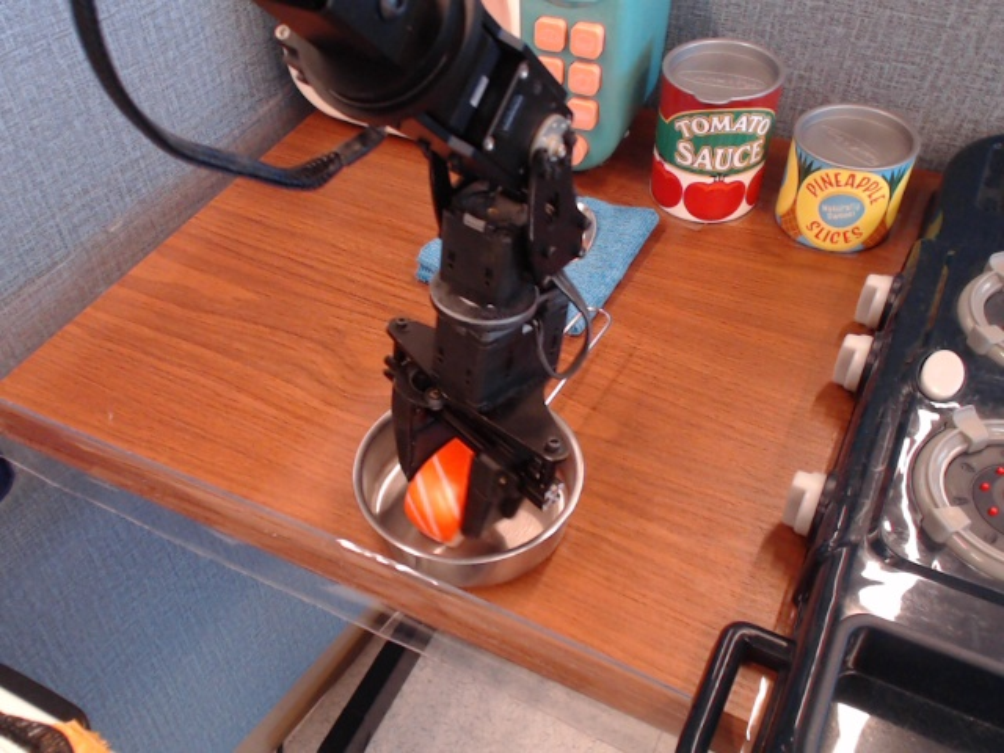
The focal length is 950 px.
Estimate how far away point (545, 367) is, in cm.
38.2
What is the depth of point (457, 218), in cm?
32.4
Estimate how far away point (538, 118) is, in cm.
28.2
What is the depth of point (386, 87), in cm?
22.2
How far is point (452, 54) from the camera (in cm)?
22.8
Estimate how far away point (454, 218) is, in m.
0.325
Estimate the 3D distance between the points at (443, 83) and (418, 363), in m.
0.175
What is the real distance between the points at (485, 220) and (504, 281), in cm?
2.2
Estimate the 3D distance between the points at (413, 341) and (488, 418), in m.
0.053
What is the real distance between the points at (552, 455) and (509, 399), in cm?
3.3
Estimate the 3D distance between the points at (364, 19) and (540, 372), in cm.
20.0
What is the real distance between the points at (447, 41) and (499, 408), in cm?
17.3
